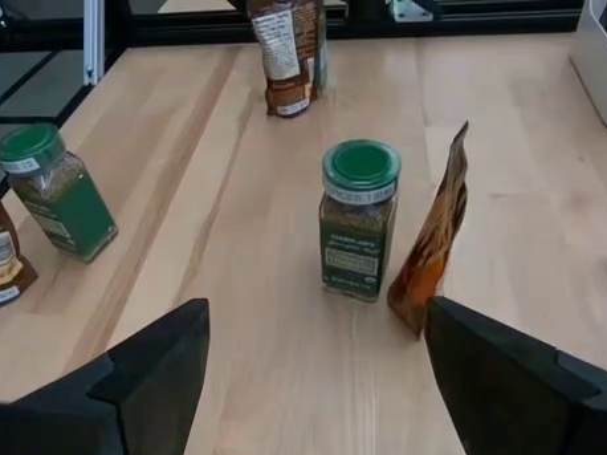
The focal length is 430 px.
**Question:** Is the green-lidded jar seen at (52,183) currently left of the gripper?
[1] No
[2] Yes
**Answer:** 2

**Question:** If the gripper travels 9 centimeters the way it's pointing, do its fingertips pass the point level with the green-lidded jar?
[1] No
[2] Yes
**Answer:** 1

